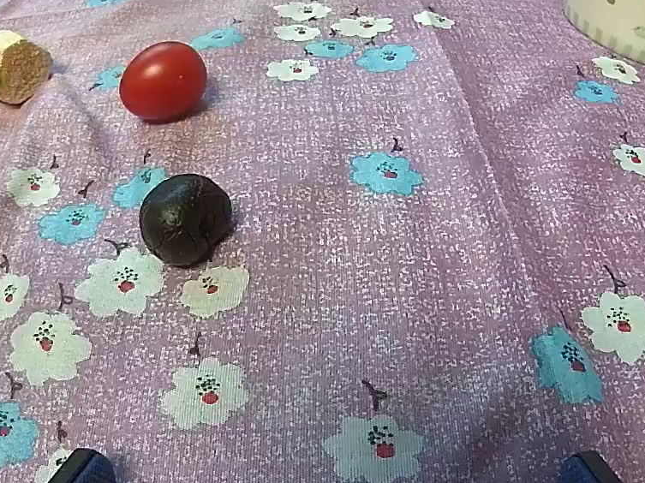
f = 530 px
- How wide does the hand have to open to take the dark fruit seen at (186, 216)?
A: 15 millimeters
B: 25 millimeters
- B
